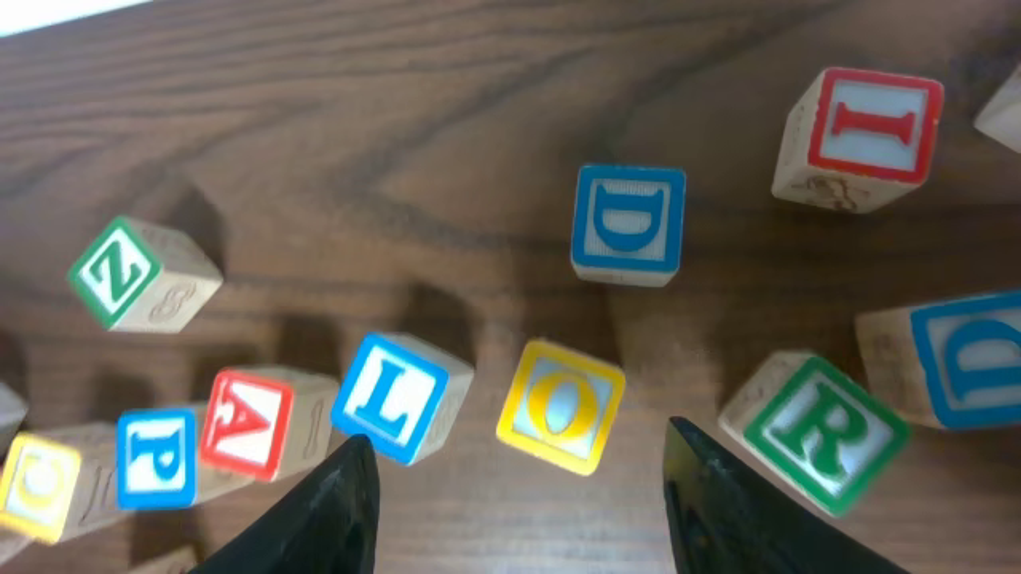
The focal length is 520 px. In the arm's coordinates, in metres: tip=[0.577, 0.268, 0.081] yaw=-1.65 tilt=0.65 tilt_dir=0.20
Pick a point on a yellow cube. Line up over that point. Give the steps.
Yellow cube: pixel (559, 415)
Going straight down, the gripper lands at: (542, 444)
Gap right in the image ~ 0.004 m
Gap up in the image ~ 0.008 m
Image right, in the arm's axes = (cos(yaw), sin(yaw)) = (cos(-1.65), sin(-1.65)) = (-0.079, -0.997)
Image up, in the arm's axes = (-sin(yaw), cos(yaw)) = (0.997, -0.079)
Move = gap right * image right + gap up * image up = 0.004 * (-0.079, -0.997) + 0.008 * (0.997, -0.079) = (0.008, -0.005) m
Target = tip + move = (0.577, 0.268) + (0.008, -0.005) = (0.585, 0.263) m
Distance to move = sqrt(0.008**2 + (-0.005)**2) = 0.009 m
Lined up to begin with (within 0.02 m)? 0.009 < 0.02, so yes
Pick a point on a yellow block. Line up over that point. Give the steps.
Yellow block: pixel (43, 463)
Going straight down, the gripper lands at: (542, 444)
Gap right in the image ~ -0.172 m
Gap up in the image ~ -0.012 m
Image right, in the arm's axes = (cos(yaw), sin(yaw)) = (cos(-1.65), sin(-1.65)) = (-0.079, -0.997)
Image up, in the arm's axes = (-sin(yaw), cos(yaw)) = (0.997, -0.079)
Move = gap right * image right + gap up * image up = -0.172 * (-0.079, -0.997) + (-0.012) * (0.997, -0.079) = (0.002, 0.172) m
Target = tip + move = (0.577, 0.268) + (0.002, 0.172) = (0.579, 0.440) m
Distance to move = sqrt(0.002**2 + 0.172**2) = 0.172 m
Lined up to begin with (within 0.02 m)? 0.172 >= 0.02, so no
